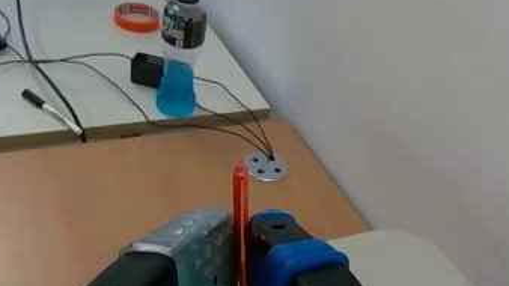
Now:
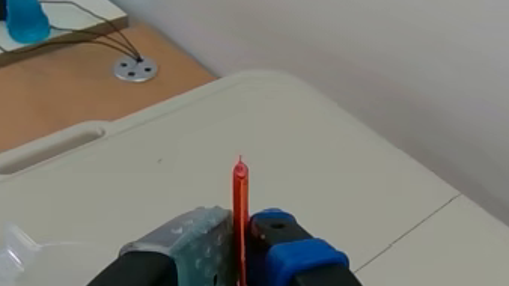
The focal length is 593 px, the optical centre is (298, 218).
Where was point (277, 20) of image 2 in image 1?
[425, 165]
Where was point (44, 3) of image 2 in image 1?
[196, 80]
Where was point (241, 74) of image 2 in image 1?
[384, 233]
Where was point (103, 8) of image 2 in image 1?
[248, 96]
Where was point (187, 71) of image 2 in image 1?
[315, 181]
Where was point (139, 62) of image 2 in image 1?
[270, 160]
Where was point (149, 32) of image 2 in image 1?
[288, 131]
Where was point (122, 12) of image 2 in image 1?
[266, 104]
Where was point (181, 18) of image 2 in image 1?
[323, 128]
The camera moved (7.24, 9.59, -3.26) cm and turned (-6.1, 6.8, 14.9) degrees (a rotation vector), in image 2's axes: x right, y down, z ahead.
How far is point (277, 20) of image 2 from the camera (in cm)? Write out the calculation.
Match in image 1: (425, 165)
Lens distortion: small
Corrected for the turn = (425, 165) rotated by (6.1, -6.8, -14.9) degrees = (329, 81)
Disparity in y = 81 − 20 = 61 px
Pixels from centre = 81 − 218 = -137 px
Depth = (focal length × move down − pixels from centre × move ahead) / disparity = (593 × 9.59 − (-137) × (-3.26)) / 61 = (5686.87 − 446.62) / 61 = 5240.25 / 61 = 85.9 cm
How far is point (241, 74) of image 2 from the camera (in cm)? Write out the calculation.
Match in image 1: (384, 233)
Lens distortion: small
Corrected for the turn = (384, 233) rotated by (6.1, -6.8, -14.9) degrees = (307, 157)
Disparity in y = 157 − 74 = 83 px
Pixels from centre = 157 − 218 = -61 px
Depth = (focal length × move down − pixels from centre × move ahead) / disparity = (593 × 9.59 − (-61) × (-3.26)) / 83 = (5686.87 − 198.86) / 83 = 5488.01 / 83 = 66.1 cm
